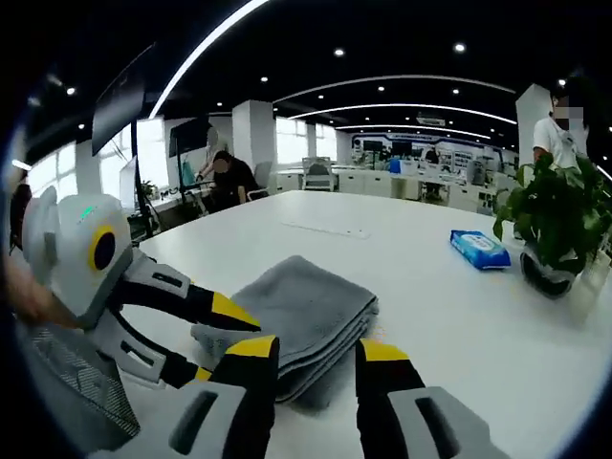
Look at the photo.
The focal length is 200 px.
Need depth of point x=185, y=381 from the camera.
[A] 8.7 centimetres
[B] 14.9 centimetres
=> A
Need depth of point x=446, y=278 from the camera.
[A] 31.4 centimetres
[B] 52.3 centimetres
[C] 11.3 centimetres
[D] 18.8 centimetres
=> A
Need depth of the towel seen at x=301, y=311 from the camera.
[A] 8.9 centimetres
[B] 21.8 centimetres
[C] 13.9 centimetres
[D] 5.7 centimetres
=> B
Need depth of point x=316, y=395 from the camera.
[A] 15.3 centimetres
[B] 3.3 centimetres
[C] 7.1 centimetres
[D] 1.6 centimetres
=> A
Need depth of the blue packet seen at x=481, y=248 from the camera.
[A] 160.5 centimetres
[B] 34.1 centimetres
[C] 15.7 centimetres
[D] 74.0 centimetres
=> B
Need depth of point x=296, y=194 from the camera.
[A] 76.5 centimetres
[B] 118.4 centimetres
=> B
